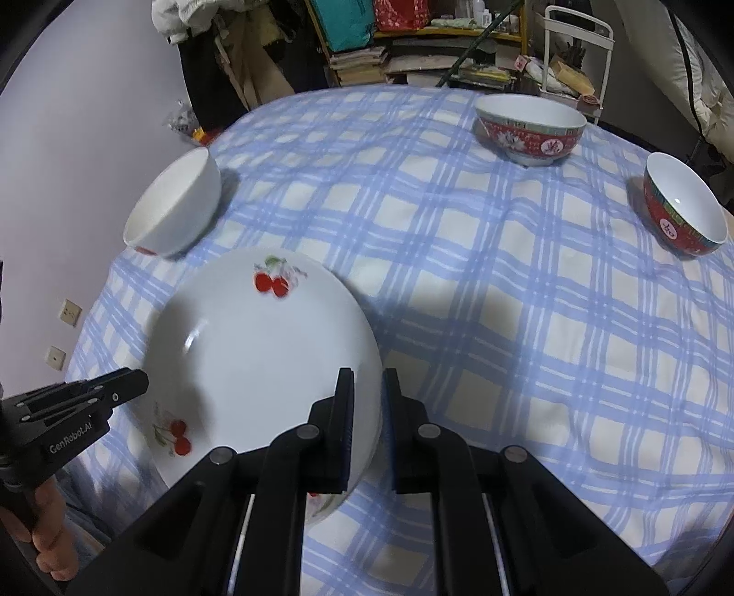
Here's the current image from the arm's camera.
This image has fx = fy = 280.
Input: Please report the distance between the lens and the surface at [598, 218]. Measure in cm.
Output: 17.2
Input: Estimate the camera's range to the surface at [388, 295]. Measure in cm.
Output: 18.8
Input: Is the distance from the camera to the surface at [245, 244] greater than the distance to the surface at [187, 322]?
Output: yes
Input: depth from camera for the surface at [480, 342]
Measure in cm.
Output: 16.0
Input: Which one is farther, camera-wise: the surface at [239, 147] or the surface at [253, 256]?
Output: surface at [239, 147]
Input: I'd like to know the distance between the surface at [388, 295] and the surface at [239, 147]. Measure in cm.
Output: 34.0
